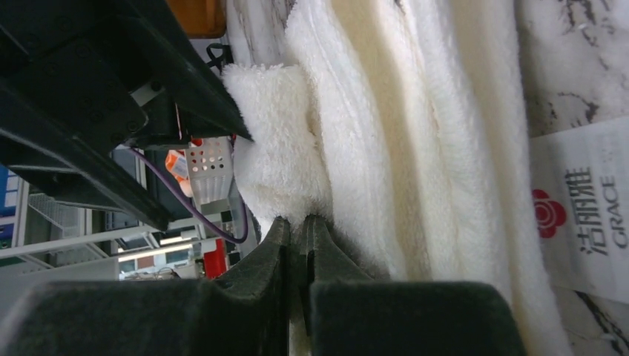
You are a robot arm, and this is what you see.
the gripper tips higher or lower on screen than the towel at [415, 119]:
lower
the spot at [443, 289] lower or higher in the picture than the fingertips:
lower
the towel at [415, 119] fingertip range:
0.082 m
